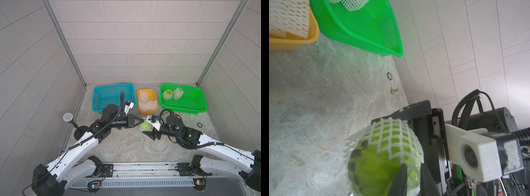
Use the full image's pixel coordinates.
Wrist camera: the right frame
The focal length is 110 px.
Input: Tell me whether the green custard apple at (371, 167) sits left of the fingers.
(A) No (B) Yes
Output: B
